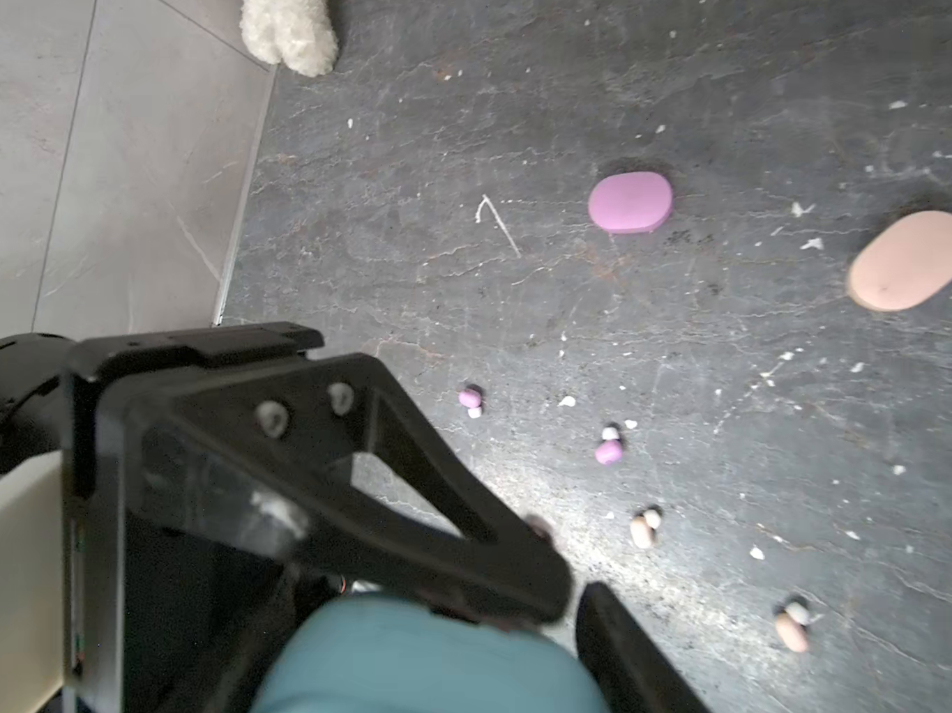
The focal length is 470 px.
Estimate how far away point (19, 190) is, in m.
0.50
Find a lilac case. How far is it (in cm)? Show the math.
Position in the image: (629, 199)
Edge pixels: (628, 173), (632, 233)
Size in pixels = sqrt((632 - 628)**2 + (233 - 173)**2) = 60 px
Physical size ~ 4.3 cm
Distance from the camera = focal length * physical size / size in pixels = 470 * 4.3 / 60 = 33.7 cm
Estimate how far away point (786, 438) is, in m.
0.32
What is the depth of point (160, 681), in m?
0.10
